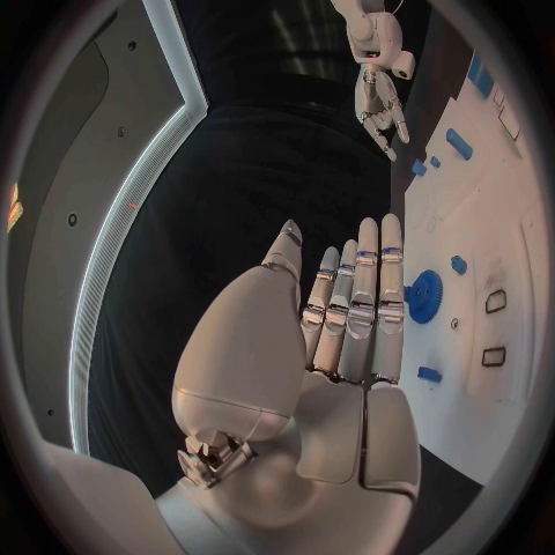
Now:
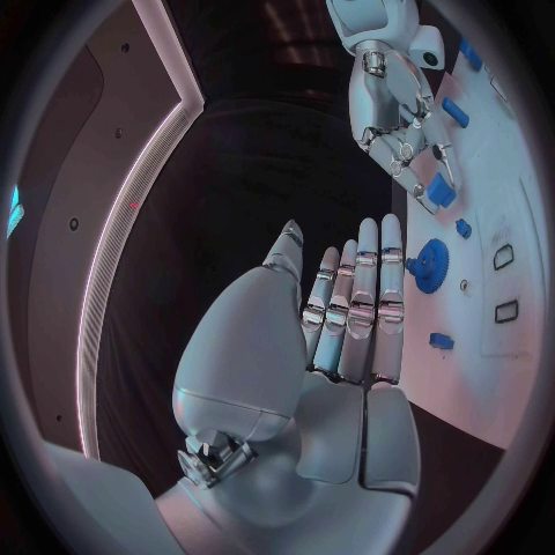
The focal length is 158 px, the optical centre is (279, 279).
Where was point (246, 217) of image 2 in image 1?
[245, 228]
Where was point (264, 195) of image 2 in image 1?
[263, 207]
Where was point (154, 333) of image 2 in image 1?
[149, 338]
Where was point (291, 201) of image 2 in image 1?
[290, 214]
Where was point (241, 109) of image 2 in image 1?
[243, 117]
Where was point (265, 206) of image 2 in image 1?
[264, 217]
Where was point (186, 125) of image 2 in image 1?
[189, 129]
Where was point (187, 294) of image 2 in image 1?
[183, 301]
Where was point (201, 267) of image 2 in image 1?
[198, 275]
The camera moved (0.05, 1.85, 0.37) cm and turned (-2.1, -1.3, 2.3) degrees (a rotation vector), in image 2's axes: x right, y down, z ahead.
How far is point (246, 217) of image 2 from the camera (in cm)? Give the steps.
Same point in image 1: (245, 228)
Lens distortion: too large to triangulate
Estimated depth ≈ 70.3 cm
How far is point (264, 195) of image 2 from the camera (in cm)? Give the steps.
Same point in image 1: (263, 207)
Lens distortion: too large to triangulate
Estimated depth ≈ 72.3 cm
